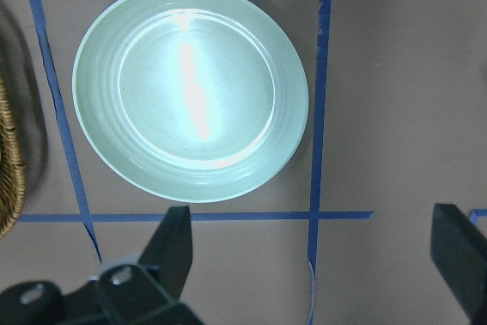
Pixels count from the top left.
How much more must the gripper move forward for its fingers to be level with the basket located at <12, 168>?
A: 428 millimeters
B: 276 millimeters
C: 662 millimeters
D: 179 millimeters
D: 179 millimeters
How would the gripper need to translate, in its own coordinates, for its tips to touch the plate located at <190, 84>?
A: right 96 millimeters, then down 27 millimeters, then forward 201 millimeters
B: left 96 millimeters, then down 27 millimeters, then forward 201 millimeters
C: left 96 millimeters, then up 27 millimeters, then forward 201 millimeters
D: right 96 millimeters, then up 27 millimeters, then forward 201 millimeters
C: left 96 millimeters, then up 27 millimeters, then forward 201 millimeters
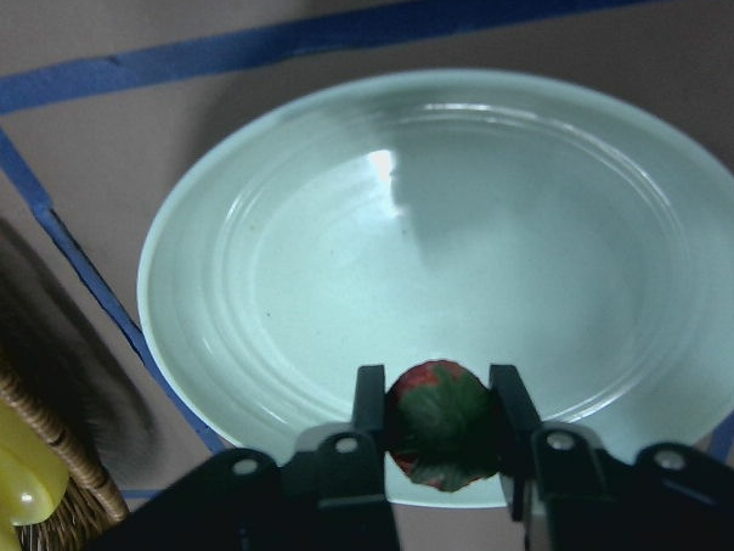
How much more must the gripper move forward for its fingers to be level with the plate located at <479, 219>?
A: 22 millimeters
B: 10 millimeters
A: 22 millimeters
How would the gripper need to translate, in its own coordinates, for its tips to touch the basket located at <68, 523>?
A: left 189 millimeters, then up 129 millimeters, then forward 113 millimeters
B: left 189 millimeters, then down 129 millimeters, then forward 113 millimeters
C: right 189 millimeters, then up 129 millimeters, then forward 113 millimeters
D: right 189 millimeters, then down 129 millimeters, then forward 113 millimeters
B: left 189 millimeters, then down 129 millimeters, then forward 113 millimeters
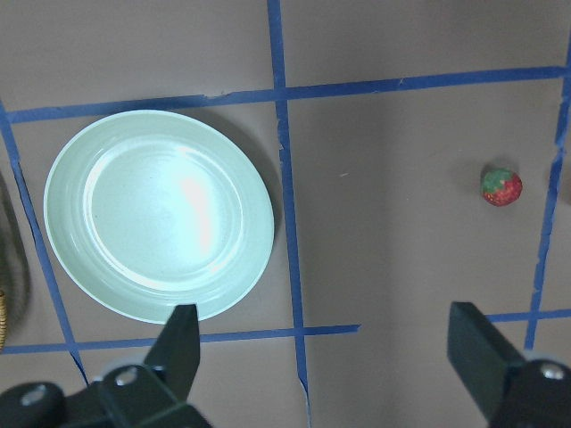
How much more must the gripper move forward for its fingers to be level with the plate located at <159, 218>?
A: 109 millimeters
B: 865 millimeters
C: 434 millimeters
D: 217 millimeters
D: 217 millimeters
